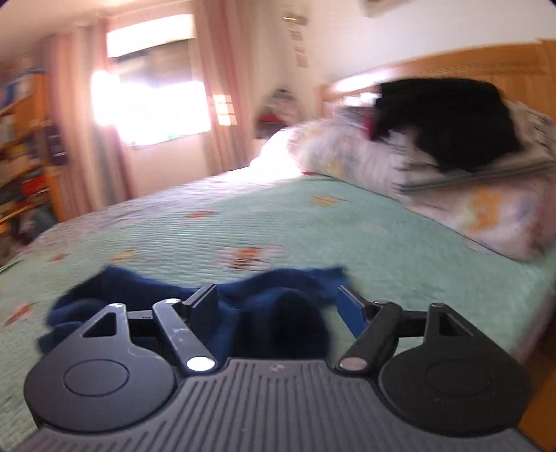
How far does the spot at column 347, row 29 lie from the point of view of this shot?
Approximately 4.7 ft.
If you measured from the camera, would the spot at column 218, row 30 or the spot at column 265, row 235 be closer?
The spot at column 265, row 235.
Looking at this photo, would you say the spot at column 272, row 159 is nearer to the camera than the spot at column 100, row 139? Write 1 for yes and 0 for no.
1
